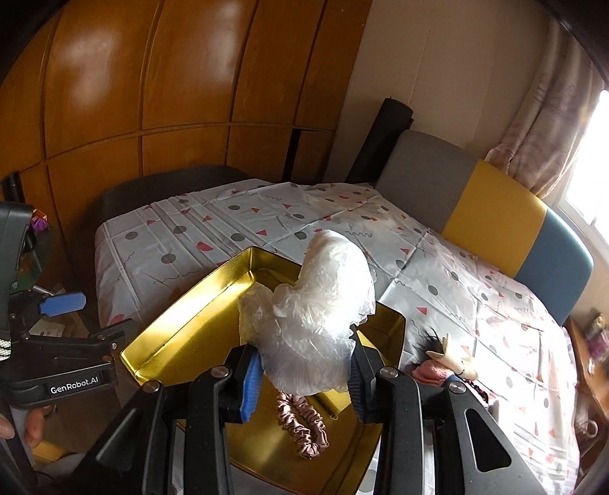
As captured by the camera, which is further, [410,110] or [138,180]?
[410,110]

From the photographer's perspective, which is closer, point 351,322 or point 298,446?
point 351,322

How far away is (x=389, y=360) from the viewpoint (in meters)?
0.288

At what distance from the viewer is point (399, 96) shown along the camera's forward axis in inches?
38.14

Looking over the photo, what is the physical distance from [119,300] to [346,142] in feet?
4.781

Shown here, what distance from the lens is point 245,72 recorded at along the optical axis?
2.302 ft

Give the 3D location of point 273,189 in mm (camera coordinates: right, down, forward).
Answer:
(-95, -241, 716)

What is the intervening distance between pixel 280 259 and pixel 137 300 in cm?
24.4

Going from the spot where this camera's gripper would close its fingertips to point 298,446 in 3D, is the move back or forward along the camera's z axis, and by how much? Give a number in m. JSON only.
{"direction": "forward", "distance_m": 0.062}

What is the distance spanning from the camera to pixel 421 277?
514 mm

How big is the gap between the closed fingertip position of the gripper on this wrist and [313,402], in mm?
169

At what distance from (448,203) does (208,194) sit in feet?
2.921

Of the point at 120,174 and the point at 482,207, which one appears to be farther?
the point at 482,207

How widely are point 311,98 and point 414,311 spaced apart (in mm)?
1177

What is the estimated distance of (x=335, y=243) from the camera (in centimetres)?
10.6

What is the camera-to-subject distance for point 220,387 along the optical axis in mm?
70

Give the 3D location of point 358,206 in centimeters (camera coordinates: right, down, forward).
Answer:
(18.5, -19.5, 74.8)

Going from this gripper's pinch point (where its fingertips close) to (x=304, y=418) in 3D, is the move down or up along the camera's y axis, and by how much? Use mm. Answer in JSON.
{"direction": "down", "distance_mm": 133}

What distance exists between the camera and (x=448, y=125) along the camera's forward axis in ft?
2.840

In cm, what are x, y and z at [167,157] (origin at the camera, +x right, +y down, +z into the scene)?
(-52.3, -41.6, 72.4)

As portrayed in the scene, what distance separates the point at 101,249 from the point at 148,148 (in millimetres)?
504

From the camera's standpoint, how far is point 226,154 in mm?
917

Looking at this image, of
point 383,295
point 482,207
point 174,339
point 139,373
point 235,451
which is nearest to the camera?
point 235,451

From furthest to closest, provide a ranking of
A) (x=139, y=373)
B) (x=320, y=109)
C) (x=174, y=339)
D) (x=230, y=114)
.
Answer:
(x=320, y=109) → (x=230, y=114) → (x=174, y=339) → (x=139, y=373)

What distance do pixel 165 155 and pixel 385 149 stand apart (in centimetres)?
97.9

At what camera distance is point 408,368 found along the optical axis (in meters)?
0.305

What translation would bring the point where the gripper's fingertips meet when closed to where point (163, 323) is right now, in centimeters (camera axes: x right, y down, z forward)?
(-17.3, 3.5, 11.7)
